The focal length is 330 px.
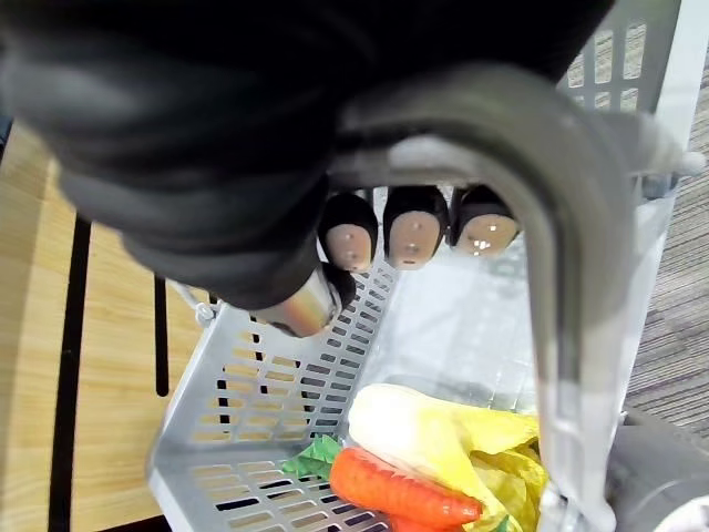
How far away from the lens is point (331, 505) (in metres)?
0.27

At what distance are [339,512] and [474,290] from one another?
0.745 feet

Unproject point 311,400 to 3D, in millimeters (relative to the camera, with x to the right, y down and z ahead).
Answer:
(-33, 118, 324)

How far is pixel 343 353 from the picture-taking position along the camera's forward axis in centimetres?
34.0

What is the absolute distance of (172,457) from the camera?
241 mm

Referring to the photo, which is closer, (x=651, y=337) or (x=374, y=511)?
(x=374, y=511)

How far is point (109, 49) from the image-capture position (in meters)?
0.04

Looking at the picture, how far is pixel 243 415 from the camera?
0.28 metres

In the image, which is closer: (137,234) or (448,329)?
(137,234)

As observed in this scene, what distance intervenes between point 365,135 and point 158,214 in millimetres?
38

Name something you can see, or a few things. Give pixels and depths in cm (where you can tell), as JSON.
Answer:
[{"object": "pale yellow-white leafy vegetable", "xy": [427, 427]}, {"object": "carrot", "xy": [399, 489], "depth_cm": 24.2}]

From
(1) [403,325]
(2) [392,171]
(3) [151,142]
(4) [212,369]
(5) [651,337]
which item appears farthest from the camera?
(5) [651,337]

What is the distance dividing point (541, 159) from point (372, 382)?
32.7 cm

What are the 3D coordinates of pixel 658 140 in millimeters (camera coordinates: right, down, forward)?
(96, -43, 101)

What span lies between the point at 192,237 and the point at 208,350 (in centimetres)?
21.7

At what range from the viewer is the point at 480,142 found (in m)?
0.06

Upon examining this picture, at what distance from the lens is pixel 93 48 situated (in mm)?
38

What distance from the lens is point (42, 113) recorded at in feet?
0.14
